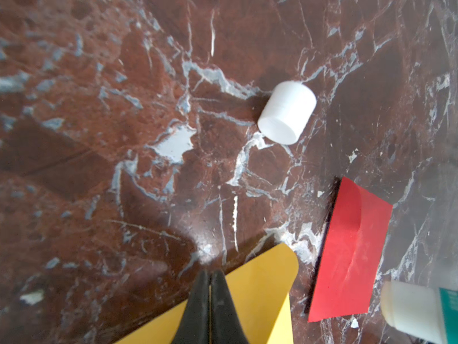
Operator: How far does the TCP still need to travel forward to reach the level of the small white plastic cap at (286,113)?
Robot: Approximately 3.6 cm.
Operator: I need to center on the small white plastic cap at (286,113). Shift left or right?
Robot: Right.
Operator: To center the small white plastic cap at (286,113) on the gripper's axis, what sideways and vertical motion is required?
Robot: 3.8 cm to the right, then 6.9 cm up.
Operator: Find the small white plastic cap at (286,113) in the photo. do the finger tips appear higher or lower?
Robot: Lower.
